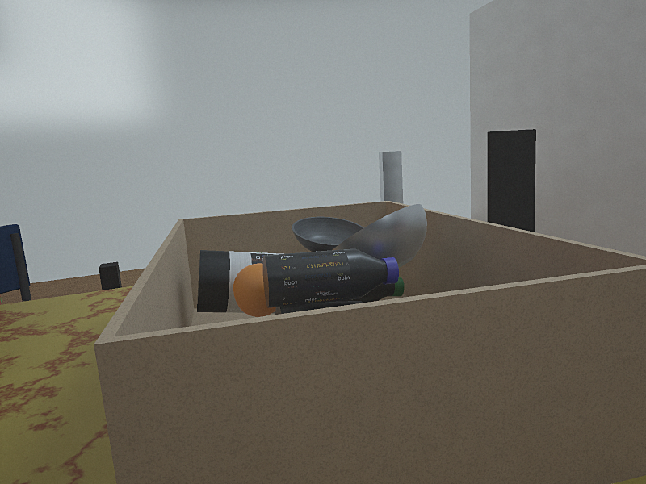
The bowl at (x=323, y=232) and the bottle at (x=324, y=276): which is further from the camera? Return JSON.
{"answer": "bowl"}
Which is further off, the spot at pixel (x=556, y=419) or the spot at pixel (x=230, y=374)? Return JSON.
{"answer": "spot at pixel (x=556, y=419)"}
Depth comparison between the spot at pixel (x=503, y=480) and the spot at pixel (x=155, y=373): which is farther? Return JSON.
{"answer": "spot at pixel (x=503, y=480)"}
need distance the bottle at (x=324, y=276) to the spot at pixel (x=556, y=419)
Measure in centimetres. Return JSON.
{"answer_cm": 24.5}
